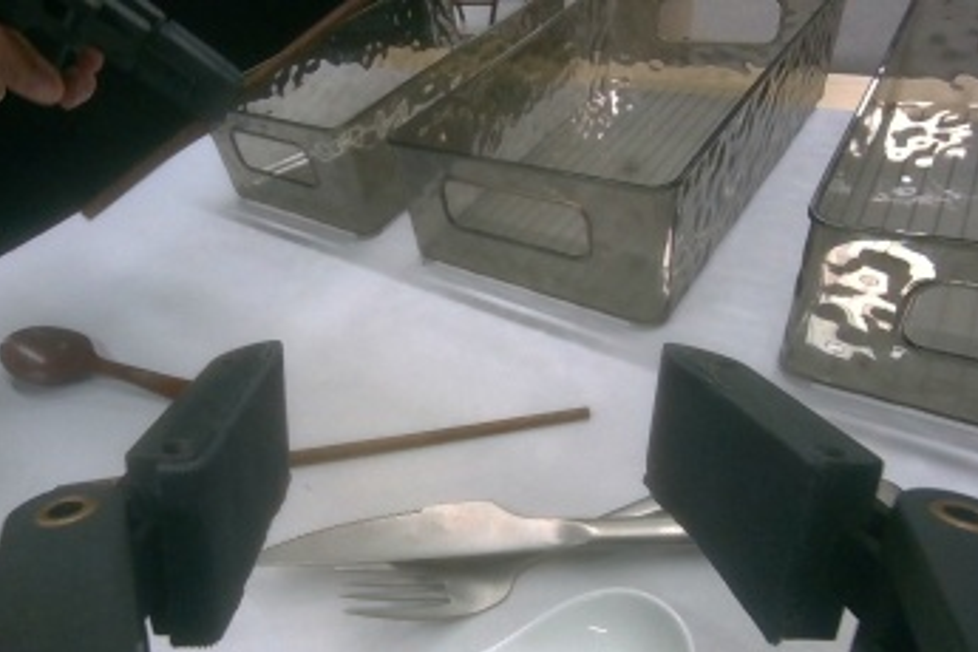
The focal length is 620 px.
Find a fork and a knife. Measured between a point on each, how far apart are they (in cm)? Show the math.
Fork: at (423, 588), depth ≈ 21.8 cm
Knife: at (452, 531), depth ≈ 22.0 cm
Gap in the image plane ≈ 2.2 cm
Depth gap = 22.0 − 21.8 = 0.2 cm
Total distance = √(gap in the image plane² + depth gap²) = √(2.2² + 0.2²) = 2.2 cm
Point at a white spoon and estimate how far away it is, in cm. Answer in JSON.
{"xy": [610, 636], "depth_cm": 18.6}
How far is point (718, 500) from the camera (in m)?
0.082
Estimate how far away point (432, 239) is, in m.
0.352
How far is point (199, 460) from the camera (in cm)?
6.8
